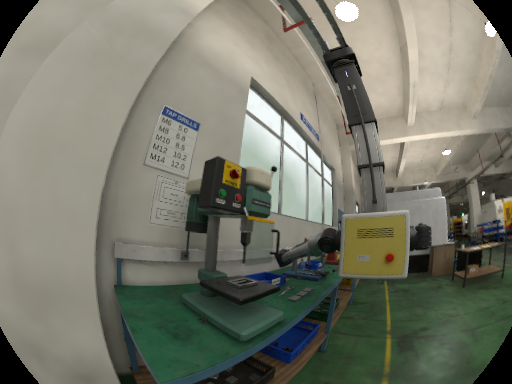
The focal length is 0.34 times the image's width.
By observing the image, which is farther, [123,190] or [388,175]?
[388,175]

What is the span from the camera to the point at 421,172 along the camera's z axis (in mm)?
7198

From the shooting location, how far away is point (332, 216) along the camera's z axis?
13.181ft

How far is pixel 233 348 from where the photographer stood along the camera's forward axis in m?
0.384

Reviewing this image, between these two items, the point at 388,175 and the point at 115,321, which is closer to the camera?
the point at 115,321

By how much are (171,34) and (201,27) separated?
3.006 ft

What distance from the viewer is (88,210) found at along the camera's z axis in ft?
1.321

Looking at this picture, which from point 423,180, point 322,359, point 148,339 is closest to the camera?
point 148,339

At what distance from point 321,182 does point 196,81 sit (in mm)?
3114

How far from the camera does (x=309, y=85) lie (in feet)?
11.762

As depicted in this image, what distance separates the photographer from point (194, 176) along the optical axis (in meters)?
1.111

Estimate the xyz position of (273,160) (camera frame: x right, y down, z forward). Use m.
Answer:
(0.216, -0.388, 2.118)

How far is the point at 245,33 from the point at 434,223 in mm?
6450

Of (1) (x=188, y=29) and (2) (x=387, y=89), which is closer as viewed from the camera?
(1) (x=188, y=29)

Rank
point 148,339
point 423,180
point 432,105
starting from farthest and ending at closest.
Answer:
point 423,180
point 432,105
point 148,339

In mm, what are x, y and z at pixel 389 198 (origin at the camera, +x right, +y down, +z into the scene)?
(4181, 204, 4348)

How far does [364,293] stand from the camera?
8.810 feet

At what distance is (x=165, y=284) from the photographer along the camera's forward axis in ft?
2.788

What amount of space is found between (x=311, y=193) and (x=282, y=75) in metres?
2.113

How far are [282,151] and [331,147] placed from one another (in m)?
2.624

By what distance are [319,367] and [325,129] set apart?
14.945 feet

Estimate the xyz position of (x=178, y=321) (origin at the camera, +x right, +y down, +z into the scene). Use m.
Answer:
(-0.295, 0.493, 0.490)

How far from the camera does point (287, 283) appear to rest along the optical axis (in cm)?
120.9
